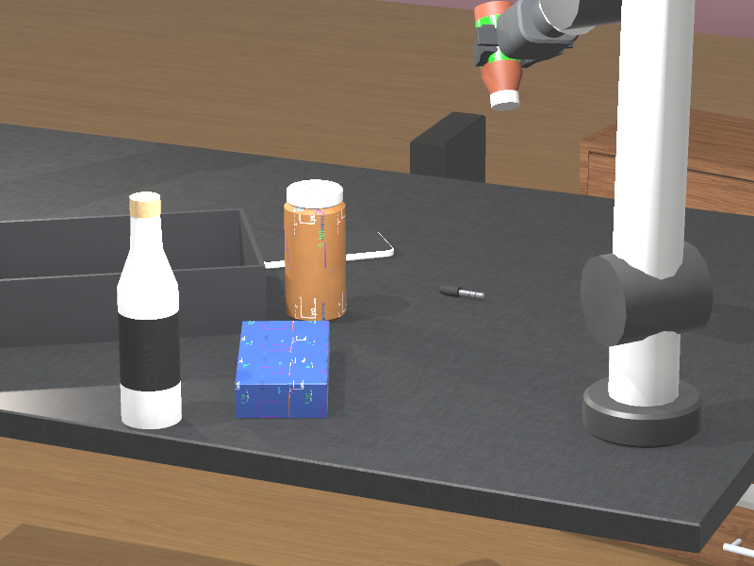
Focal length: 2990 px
### How far is the jar at (315, 251) from me, looking through this camera?
3.19 meters.

### The jar at (315, 251) and the box at (283, 370): distance?
0.23 meters.

### The plug at (459, 291) is how far from the camera?
3.30 meters.

### Is the spot at (187, 277) nearer to the camera than the spot at (476, 155), or the other way round?
The spot at (187, 277).

### How far does the plug at (459, 291) sit from the bottle at (148, 324)?
0.50 meters.

### Estimate, in the real 3D scene, the distance from the spot at (752, 282) to the spot at (13, 324).
0.83 meters.

### Guess how far the spot at (290, 314) is from the lens.
3.23 meters.

### The spot at (13, 324) — depth?
3.16 meters.

